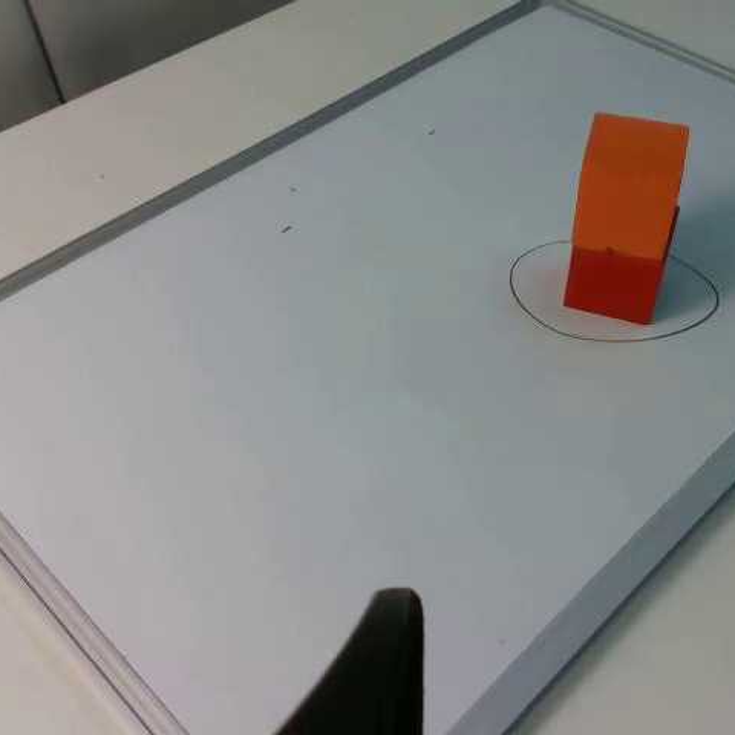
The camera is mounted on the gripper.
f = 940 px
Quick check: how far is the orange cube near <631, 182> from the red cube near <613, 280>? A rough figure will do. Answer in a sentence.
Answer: The straight-line distance between the orange cube near <631, 182> and the red cube near <613, 280> is 0.06m.
